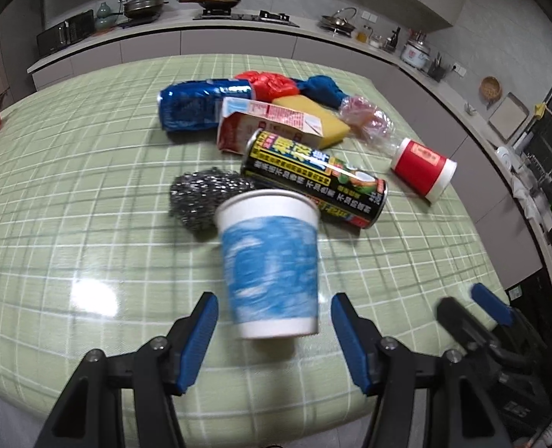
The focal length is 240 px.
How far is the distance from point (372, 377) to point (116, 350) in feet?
0.55

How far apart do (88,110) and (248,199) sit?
379 millimetres

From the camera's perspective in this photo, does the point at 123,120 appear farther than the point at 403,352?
Yes

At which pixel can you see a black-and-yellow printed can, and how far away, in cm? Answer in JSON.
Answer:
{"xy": [314, 176], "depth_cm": 19.8}

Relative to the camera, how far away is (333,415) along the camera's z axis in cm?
13.4

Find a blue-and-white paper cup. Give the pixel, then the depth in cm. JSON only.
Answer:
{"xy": [270, 264], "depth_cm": 13.2}

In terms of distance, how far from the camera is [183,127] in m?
0.24

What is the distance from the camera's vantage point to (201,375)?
0.13 meters

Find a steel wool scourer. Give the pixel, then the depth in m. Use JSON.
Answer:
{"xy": [198, 199], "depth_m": 0.173}

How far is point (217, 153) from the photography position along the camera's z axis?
253 mm

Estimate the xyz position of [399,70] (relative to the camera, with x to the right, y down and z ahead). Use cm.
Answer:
(101.1, -127.4, 142.2)

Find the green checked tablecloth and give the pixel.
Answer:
(68, 222)

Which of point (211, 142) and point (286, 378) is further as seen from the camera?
point (211, 142)

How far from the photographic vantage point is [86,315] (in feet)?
0.43

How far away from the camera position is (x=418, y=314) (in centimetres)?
18.8

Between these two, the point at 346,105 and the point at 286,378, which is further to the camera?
the point at 346,105

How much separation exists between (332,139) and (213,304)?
0.26 m

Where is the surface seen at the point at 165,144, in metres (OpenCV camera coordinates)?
(-0.131, -0.097, 0.248)

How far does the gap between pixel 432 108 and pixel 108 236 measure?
6.026 feet

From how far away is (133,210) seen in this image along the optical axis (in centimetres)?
19.3

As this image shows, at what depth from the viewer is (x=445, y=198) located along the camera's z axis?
0.31 m
